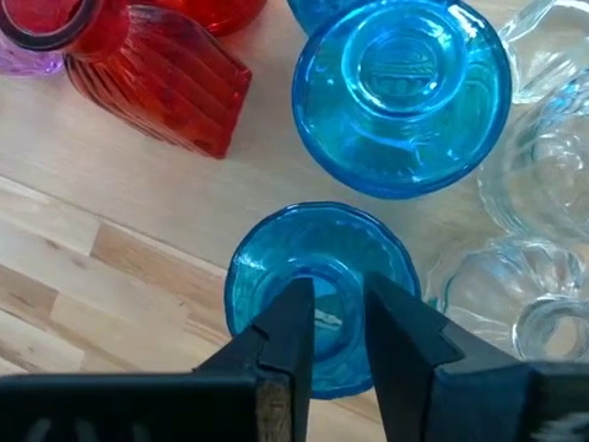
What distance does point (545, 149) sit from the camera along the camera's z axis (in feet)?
0.41

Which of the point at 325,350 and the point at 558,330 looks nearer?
the point at 325,350

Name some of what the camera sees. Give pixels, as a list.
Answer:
- blue vase (322, 295)

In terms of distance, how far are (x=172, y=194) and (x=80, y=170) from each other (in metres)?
0.06

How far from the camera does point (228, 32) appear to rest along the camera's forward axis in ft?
0.69

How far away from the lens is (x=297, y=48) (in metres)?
0.21

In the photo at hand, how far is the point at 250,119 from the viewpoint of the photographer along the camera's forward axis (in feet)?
0.71

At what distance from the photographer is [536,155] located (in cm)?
12.8

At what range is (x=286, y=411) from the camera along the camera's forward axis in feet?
0.17

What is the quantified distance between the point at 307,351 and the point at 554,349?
9.1 cm

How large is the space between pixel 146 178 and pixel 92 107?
56 millimetres

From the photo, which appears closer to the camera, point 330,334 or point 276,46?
point 330,334

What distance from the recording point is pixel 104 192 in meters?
0.23

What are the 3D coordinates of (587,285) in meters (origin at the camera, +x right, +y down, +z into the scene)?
(0.100, 0.022, 0.133)

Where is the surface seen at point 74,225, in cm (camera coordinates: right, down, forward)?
(-22.2, 0.4, 40.1)

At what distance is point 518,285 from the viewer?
0.14 metres

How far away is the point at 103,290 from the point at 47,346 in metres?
0.09
